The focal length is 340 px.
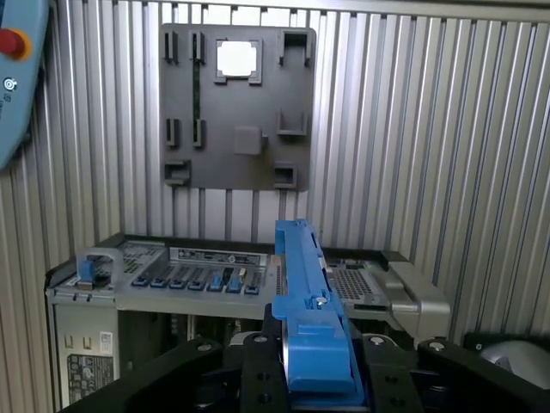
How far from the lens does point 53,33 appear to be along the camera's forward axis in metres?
0.452

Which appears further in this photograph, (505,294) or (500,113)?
(505,294)

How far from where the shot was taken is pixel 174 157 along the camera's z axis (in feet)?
1.547

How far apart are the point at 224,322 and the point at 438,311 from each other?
1.003ft

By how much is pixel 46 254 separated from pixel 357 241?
0.466m

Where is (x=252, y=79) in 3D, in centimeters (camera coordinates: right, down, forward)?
(-3.0, -17.4, 44.9)

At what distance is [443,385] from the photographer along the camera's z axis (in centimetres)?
10.5

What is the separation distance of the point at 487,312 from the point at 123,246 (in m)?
0.564

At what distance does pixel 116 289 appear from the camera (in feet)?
1.160

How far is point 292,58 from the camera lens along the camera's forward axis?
45.3 cm

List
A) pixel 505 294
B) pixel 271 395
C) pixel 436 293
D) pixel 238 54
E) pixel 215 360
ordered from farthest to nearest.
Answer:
1. pixel 505 294
2. pixel 238 54
3. pixel 436 293
4. pixel 215 360
5. pixel 271 395

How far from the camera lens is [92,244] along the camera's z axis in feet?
1.646

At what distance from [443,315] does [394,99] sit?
291 mm

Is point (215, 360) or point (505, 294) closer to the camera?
point (215, 360)

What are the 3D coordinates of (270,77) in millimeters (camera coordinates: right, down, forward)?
(-6, -181, 457)

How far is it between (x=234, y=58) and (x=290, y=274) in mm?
367

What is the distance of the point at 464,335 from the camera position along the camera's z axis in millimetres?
547

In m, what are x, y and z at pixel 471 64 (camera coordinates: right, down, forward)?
(0.271, -0.203, 0.464)

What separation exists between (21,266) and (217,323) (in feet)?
1.017

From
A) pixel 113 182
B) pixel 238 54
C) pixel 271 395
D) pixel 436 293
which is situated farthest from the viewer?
pixel 113 182

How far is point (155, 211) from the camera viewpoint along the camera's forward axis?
0.495 meters

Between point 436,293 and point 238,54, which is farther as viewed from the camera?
point 238,54

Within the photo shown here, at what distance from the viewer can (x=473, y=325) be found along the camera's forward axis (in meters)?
0.538
